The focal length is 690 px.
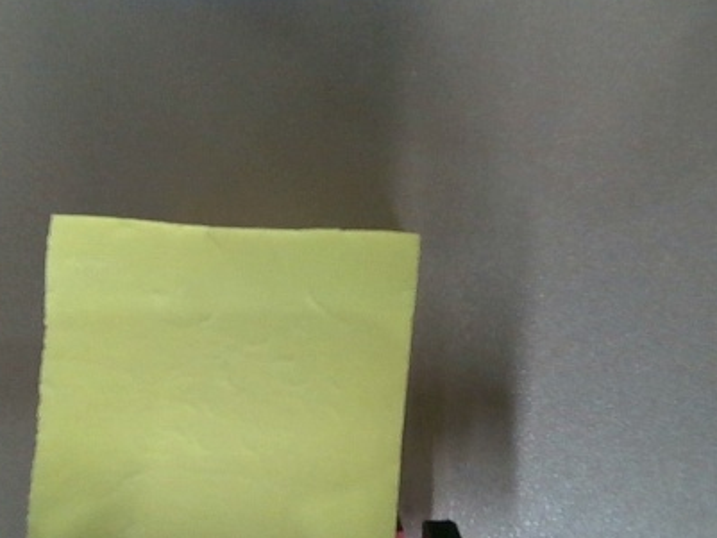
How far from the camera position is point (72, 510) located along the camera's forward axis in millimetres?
113

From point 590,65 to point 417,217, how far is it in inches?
2.21

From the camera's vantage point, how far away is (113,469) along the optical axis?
113 millimetres

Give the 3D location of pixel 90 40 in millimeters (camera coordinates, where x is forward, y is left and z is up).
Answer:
(179, 70, 60)

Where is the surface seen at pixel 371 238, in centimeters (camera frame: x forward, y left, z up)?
(11.4, -0.2, 0.5)

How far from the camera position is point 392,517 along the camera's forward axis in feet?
0.364

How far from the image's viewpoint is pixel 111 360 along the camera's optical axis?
114mm

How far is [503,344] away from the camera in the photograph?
172 millimetres

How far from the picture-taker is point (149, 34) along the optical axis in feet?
0.585

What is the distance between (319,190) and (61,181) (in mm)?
68

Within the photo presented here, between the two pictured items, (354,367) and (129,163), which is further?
(129,163)

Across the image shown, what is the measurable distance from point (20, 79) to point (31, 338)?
2.70 inches

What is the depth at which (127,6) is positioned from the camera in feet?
0.586

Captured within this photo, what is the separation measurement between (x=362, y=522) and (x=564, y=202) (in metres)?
0.098

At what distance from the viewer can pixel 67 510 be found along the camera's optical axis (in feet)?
0.371

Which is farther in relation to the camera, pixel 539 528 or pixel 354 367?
pixel 539 528

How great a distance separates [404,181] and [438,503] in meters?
0.080

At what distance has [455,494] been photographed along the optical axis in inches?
6.73

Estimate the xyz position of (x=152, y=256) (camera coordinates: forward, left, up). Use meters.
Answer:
(0.115, 0.035, 0.002)

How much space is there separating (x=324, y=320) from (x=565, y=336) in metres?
0.081
